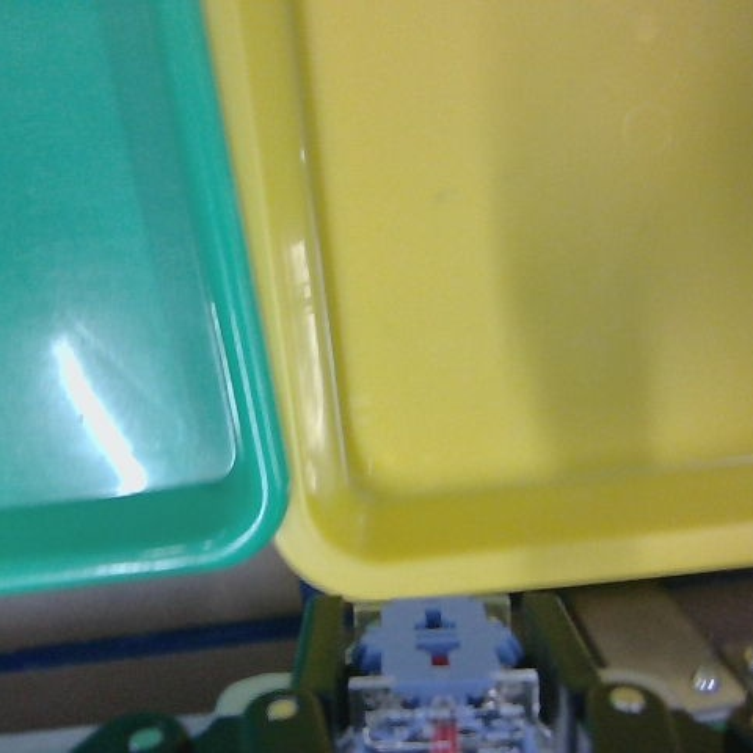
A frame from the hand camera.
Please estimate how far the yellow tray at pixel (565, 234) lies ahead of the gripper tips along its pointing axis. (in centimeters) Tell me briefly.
Roughly 8.7 cm.
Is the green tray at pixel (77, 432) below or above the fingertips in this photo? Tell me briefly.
In the photo, the green tray at pixel (77, 432) is above the fingertips.
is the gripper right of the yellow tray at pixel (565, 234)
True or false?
False
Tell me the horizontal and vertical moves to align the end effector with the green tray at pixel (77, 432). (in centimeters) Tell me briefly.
I'd say 11.4 cm left and 2.9 cm up.
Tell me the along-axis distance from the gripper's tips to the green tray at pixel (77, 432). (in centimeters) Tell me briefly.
9.1 cm from the fingertips.
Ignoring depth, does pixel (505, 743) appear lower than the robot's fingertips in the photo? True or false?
True.
